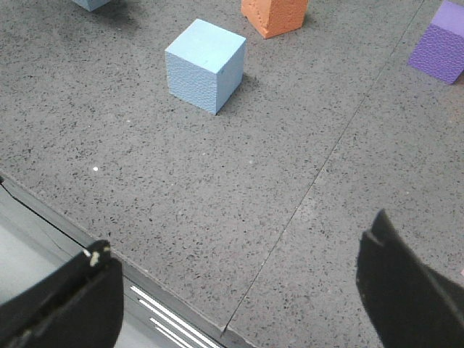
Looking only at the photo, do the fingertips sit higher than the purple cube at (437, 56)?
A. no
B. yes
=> A. no
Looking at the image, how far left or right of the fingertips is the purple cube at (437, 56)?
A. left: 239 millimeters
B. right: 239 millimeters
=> B. right: 239 millimeters
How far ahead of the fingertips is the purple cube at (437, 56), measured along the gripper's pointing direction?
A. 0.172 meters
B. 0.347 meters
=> B. 0.347 meters
